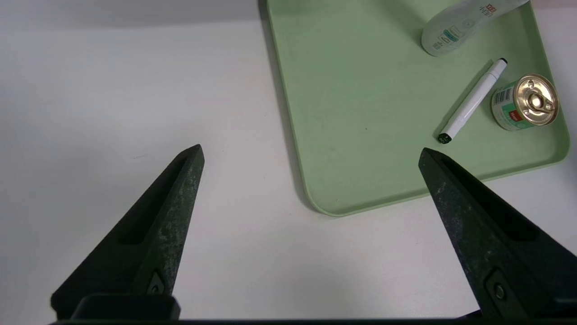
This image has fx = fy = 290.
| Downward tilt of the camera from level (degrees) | 73 |
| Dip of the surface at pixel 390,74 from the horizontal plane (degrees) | 0 |
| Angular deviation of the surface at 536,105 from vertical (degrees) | 89 |
